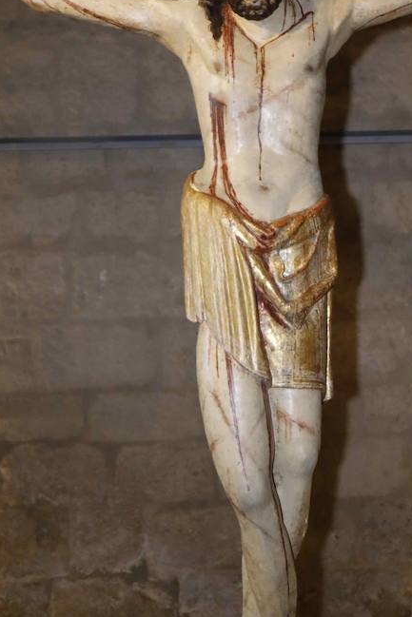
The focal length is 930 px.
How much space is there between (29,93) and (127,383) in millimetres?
1079

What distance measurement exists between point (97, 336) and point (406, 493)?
1.24 metres

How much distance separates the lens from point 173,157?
10.8 feet

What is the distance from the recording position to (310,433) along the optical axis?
6.60ft

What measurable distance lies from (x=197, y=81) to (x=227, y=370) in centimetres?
65

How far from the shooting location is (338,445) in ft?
10.9

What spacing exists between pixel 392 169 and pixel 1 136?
139 cm

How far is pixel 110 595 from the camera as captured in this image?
3345 mm

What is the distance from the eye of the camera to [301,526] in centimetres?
208

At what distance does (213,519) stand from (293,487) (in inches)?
53.1

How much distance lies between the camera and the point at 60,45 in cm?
328

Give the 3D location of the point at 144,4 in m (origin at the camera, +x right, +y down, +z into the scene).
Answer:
(-0.14, -0.70, 2.12)

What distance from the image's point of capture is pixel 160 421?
10.9ft

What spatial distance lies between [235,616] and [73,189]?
1.62 m

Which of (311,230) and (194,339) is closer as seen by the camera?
(311,230)

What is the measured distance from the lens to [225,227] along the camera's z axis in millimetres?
1987

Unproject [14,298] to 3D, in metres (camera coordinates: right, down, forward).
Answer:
(-0.67, -0.03, 3.32)

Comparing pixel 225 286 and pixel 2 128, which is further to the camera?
pixel 2 128

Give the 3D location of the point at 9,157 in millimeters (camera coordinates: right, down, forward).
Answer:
(-690, -534, 3299)

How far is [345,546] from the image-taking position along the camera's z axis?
334cm

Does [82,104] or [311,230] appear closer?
[311,230]
